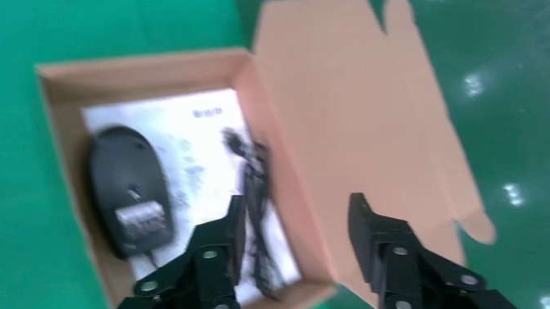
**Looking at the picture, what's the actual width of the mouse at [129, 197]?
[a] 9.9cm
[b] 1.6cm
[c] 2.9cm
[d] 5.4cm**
d

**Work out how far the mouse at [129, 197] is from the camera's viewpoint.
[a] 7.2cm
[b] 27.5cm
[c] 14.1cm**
b

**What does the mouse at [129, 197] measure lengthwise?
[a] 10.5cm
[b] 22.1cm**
a

